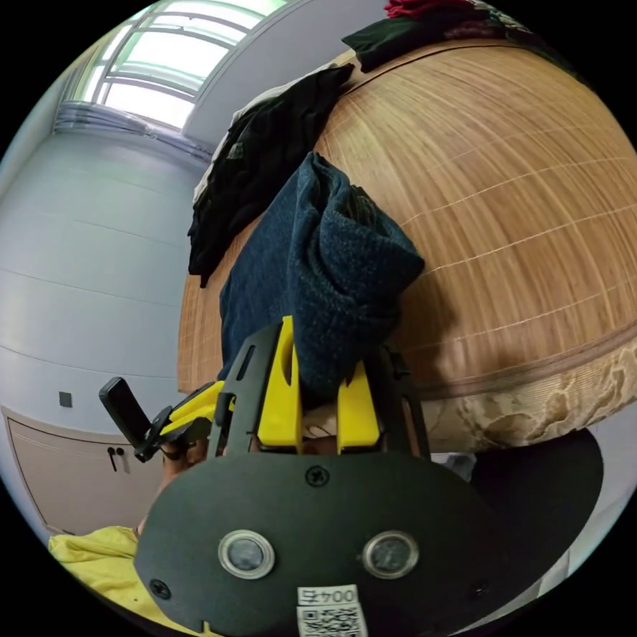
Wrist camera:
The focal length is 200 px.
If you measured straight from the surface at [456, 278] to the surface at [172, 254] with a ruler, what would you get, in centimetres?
Just about 243.2cm.
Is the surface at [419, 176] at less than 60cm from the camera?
yes
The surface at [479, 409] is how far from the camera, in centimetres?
It's about 16.1cm away.
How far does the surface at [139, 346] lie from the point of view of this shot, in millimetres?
Roughly 1404mm from the viewpoint.
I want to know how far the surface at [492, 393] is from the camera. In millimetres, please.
About 155mm.
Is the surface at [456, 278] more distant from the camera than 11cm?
yes
